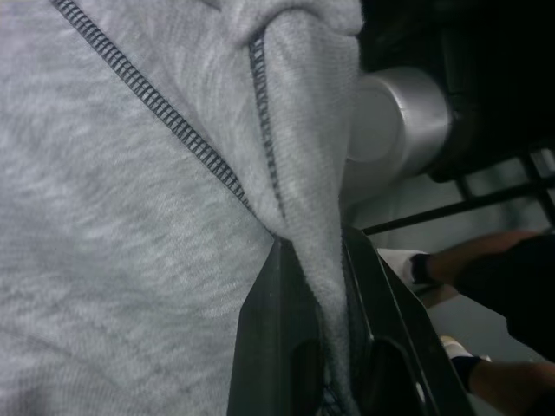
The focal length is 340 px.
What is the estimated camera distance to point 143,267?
3.68 inches

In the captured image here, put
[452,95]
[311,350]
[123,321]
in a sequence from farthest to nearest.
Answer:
[452,95] → [123,321] → [311,350]

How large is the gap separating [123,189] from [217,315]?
0.145 ft

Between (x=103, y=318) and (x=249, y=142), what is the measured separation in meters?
0.060

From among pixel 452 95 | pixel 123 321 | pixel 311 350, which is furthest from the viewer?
pixel 452 95

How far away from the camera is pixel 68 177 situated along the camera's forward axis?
9.7cm

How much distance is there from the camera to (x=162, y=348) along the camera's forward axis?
0.290 ft

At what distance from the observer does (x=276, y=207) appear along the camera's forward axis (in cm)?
7.3

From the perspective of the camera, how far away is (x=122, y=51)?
4.03 inches

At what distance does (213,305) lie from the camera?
0.301 feet

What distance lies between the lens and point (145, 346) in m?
0.088

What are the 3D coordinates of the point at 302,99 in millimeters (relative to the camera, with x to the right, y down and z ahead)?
(5, -23, 71)

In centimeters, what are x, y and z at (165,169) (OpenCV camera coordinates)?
(-3.3, -1.2, 9.9)

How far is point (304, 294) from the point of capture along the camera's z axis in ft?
0.222

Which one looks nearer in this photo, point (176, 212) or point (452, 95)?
point (176, 212)

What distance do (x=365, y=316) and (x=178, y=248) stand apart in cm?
5.5

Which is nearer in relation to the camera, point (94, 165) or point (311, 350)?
point (311, 350)

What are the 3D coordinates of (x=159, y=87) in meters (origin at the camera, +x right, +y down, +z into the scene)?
(-0.034, -0.036, 0.100)

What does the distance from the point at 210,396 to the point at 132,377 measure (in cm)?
2.0

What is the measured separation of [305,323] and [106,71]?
96mm

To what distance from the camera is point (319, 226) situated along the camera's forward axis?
71 mm

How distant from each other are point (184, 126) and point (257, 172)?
3.6cm
